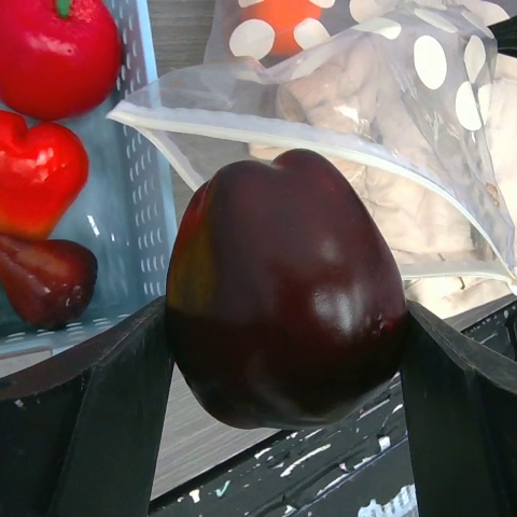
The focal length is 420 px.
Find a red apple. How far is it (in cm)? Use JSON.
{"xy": [288, 306], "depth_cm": 10.7}
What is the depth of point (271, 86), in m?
0.202
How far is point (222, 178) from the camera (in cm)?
11.9
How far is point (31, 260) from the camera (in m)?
0.217
